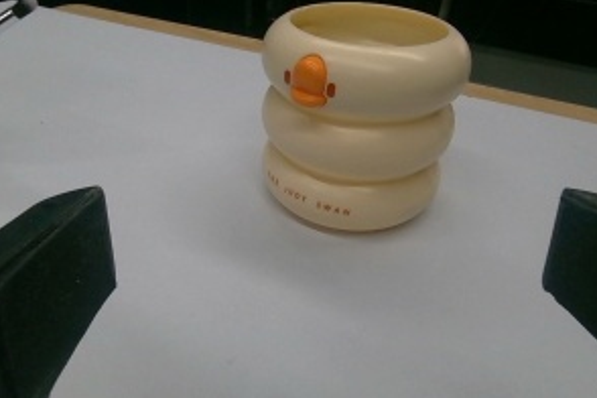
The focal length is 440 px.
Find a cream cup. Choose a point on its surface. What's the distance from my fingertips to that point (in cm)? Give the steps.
Where the fingertips would meet: pixel (326, 216), depth: about 11.2 cm
Cream cup: pixel (368, 61), depth: about 18.5 cm
Ahead = object depth - fingertip depth = 18.5 - 11.2 = 7.3 cm
Right of the fingertips: about 2.3 cm
Down from the fingertips: about -6.0 cm
Total distance = sqrt(ahead^2 + right^2 + down^2) = sqrt(7.3^2 + 2.3^2 + (-6.0)^2) = 9.7 cm
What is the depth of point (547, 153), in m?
0.323
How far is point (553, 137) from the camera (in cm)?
34.3
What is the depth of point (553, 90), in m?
1.507
